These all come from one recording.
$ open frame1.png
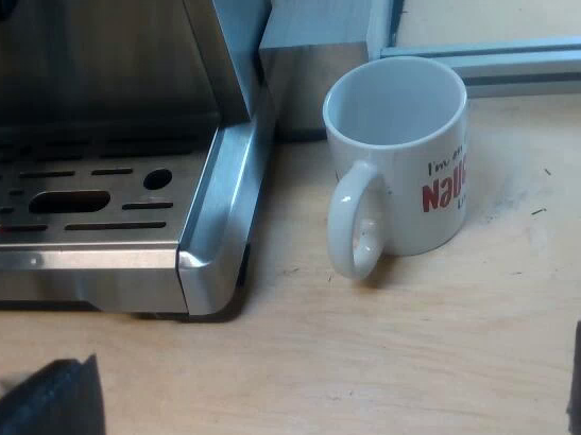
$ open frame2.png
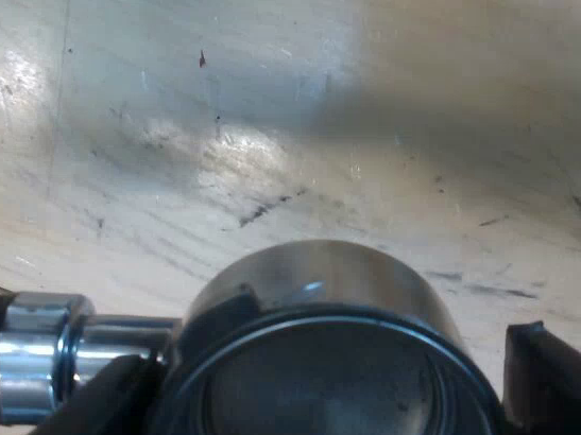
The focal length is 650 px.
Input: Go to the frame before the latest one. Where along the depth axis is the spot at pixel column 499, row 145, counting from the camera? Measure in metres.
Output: 0.462 m
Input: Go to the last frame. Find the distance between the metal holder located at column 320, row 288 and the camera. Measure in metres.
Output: 0.100 m
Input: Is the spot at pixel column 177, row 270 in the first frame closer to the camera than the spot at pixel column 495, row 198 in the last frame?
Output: no
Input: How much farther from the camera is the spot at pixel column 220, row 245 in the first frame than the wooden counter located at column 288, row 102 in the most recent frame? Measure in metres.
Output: 0.137 m
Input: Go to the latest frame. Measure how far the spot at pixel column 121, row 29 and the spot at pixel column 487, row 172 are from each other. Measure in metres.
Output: 0.147 m
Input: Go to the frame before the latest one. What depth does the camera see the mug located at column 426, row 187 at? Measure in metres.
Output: 0.366 m
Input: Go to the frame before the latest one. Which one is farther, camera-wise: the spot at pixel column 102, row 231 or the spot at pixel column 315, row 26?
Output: the spot at pixel column 315, row 26
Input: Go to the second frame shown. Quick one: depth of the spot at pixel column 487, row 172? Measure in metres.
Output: 0.241 m
